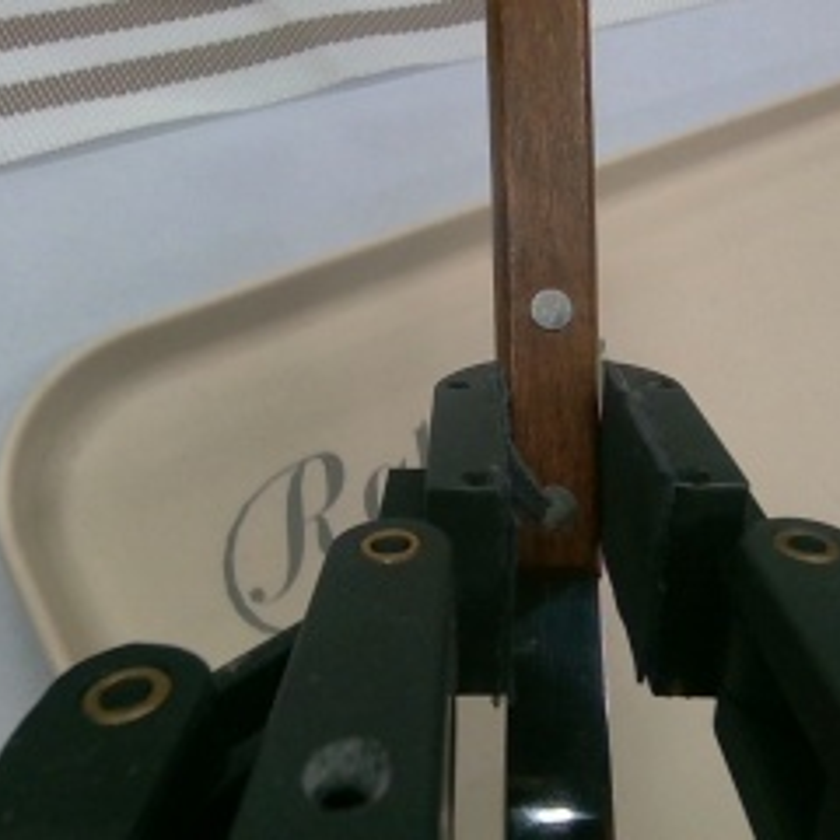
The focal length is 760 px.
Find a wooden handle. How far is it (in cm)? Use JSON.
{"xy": [565, 428], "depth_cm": 10.2}
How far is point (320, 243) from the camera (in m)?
0.185
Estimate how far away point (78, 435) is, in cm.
14.3
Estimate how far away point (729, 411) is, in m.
0.187
